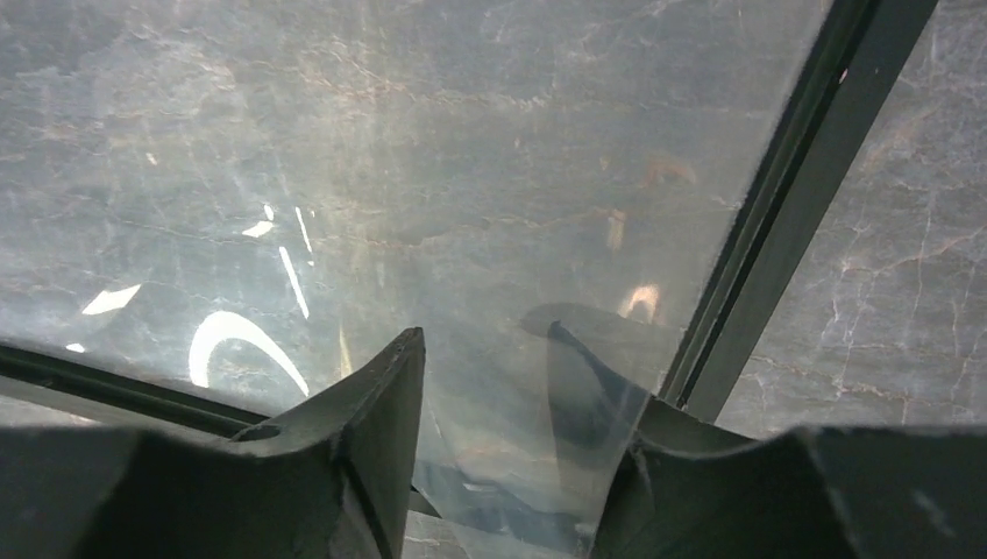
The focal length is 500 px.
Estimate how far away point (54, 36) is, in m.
0.20
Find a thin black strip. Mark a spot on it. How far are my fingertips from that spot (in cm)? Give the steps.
Where the fingertips would meet: at (485, 338), depth ≈ 15.0 cm
Thin black strip: at (868, 35), depth ≈ 15.7 cm
Ahead = object depth − fingertip depth = 15.7 − 15.0 = 0.7 cm
Right of the fingertips ≈ 12.1 cm
Down from the fingertips ≈ -9.4 cm
Straight-line distance = √(ahead² + right² + down²) = √(0.7² + 12.1² + (-9.4)²) = 15.3 cm
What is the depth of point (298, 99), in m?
0.20
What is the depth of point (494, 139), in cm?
19.0
